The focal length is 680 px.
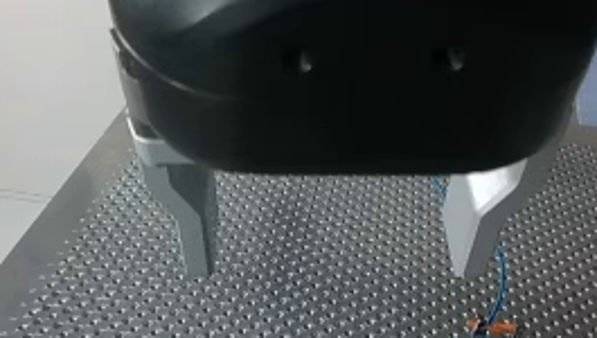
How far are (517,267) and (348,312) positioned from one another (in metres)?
0.208

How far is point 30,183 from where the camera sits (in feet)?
6.188

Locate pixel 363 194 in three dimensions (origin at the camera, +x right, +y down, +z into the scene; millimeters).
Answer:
(81, 32, 850)

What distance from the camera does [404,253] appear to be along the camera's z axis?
0.757 metres

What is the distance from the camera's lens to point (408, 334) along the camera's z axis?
651 mm

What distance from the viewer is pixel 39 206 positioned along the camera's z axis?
191.6cm

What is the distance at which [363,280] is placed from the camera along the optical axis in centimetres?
71.3

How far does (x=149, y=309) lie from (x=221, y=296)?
0.237ft

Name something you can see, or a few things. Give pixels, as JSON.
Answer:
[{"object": "orange clip", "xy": [492, 327]}]

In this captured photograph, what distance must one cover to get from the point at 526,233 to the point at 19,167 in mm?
1475

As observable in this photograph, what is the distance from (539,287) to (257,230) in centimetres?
31.0

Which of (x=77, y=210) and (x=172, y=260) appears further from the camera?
(x=77, y=210)

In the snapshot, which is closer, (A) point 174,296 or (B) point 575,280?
(A) point 174,296

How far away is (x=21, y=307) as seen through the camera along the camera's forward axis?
0.644 metres

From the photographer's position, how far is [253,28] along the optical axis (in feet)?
0.317

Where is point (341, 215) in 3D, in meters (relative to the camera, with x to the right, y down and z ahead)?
(0.051, 0.055, 0.809)

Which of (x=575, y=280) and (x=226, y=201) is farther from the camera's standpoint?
(x=226, y=201)

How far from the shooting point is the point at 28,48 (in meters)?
1.655
